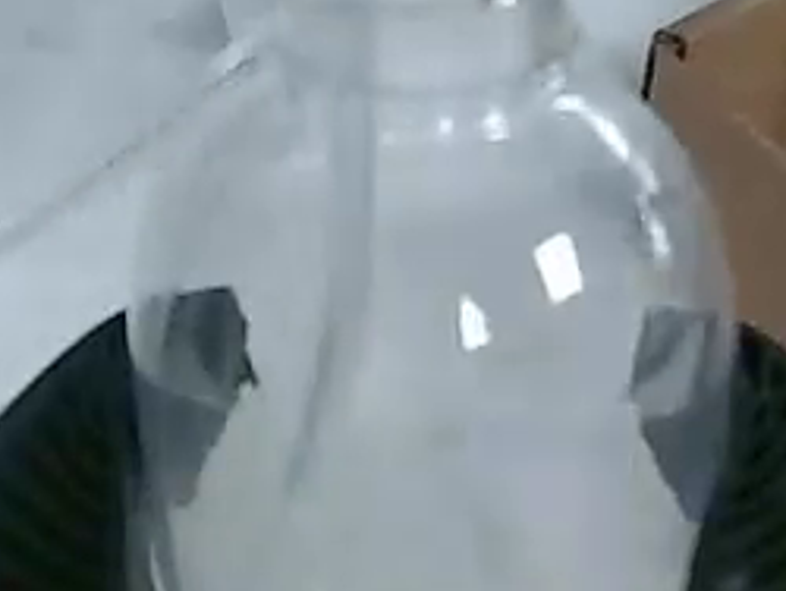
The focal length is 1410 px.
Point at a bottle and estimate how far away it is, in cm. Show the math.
Location: (422, 579)
Edges: (139, 374), (727, 374)
Size in pixels = 727 - 139 = 588 px
Actual size ≈ 4.7 cm
Depth = focal length · actual size / size in pixels = 1410 · 4.7 / 588 = 11.3 cm
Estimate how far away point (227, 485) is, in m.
0.11
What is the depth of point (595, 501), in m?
0.11
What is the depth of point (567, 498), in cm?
11.1
